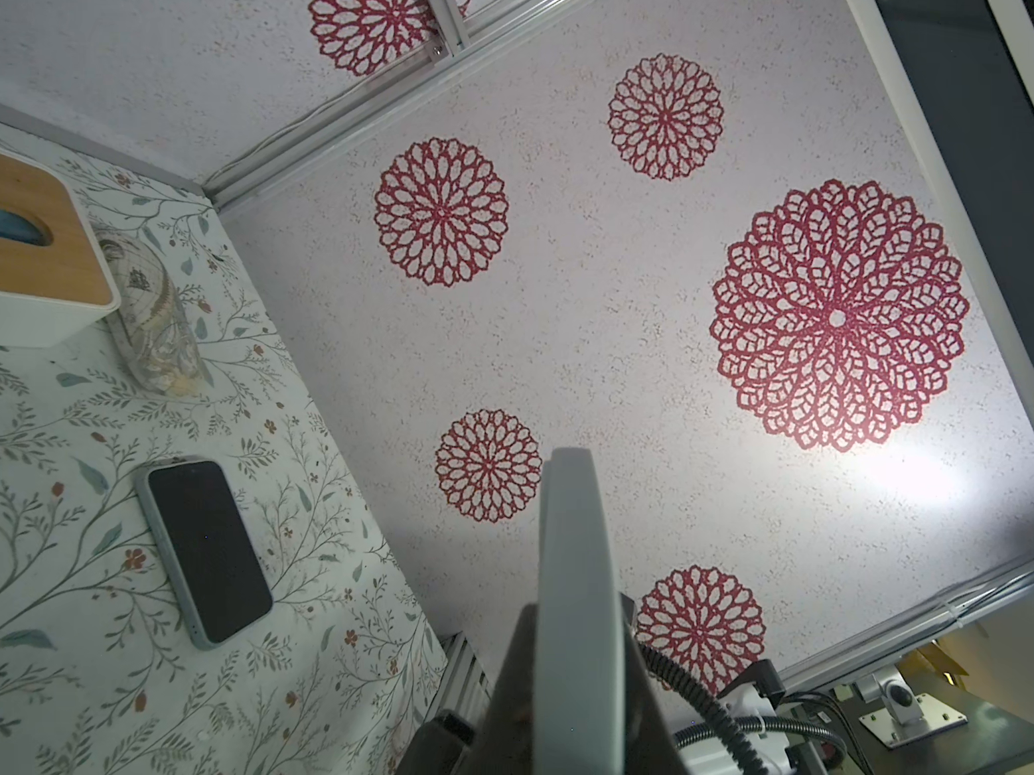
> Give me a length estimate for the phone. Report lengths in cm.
14.9
